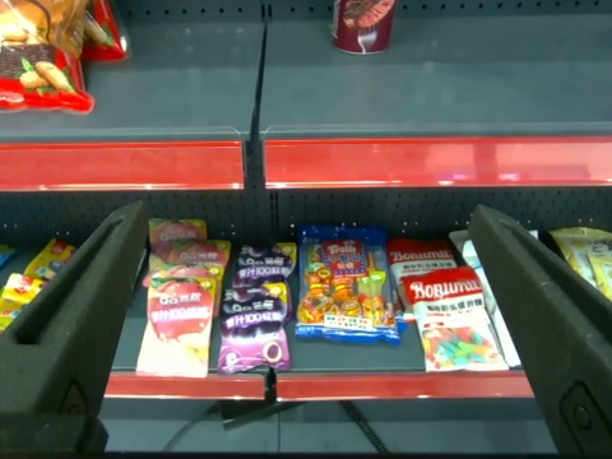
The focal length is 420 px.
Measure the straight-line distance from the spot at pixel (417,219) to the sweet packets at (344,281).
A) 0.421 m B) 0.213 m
B) 0.213 m
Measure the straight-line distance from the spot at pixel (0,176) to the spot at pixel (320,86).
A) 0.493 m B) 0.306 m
B) 0.306 m
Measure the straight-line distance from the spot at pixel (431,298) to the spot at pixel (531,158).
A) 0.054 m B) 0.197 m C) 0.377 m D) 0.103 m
C) 0.377 m
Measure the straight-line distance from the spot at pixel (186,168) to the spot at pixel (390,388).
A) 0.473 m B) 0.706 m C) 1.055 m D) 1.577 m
A) 0.473 m
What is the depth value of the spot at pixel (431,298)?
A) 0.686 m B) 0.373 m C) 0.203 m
A) 0.686 m
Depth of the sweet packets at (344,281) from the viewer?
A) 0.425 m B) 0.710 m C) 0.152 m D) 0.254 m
B) 0.710 m
